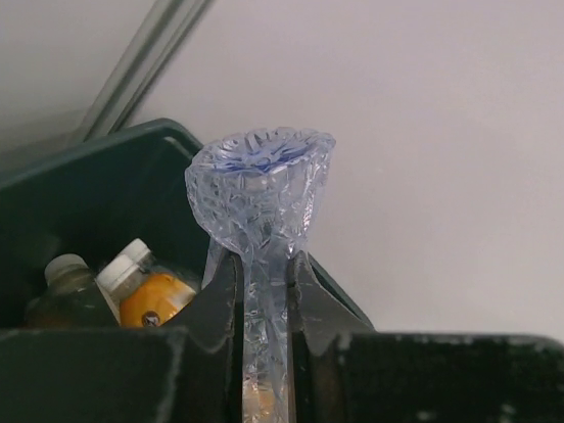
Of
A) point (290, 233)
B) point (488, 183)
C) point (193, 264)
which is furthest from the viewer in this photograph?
point (193, 264)

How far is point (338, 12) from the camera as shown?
33.0 cm

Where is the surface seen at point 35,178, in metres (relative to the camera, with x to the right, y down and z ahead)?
(-0.159, -0.021, 0.253)

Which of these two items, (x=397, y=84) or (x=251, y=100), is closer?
(x=397, y=84)

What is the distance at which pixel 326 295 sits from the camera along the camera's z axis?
3.93 inches

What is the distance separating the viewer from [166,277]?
323 millimetres

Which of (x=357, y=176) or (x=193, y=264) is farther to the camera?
(x=193, y=264)

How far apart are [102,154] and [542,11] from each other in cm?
34.9

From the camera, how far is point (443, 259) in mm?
390

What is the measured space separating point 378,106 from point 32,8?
0.26 meters

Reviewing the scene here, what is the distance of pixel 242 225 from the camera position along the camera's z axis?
0.13 m

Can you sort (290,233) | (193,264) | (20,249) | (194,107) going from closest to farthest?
(290,233) → (20,249) → (194,107) → (193,264)

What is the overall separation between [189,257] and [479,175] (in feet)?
1.02

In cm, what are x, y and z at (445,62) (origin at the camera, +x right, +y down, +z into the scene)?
(13.3, -12.0, 32.3)

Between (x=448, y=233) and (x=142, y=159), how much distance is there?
0.30m

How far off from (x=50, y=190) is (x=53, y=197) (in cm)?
1.5

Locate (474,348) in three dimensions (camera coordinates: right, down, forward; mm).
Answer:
(16, 11, 33)

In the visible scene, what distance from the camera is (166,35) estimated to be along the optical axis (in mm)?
361

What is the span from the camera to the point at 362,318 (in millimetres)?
424

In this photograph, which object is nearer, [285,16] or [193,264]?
[285,16]

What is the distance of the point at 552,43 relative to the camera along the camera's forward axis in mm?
299

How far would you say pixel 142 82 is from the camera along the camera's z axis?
0.39m

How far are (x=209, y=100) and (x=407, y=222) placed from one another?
22.7 centimetres
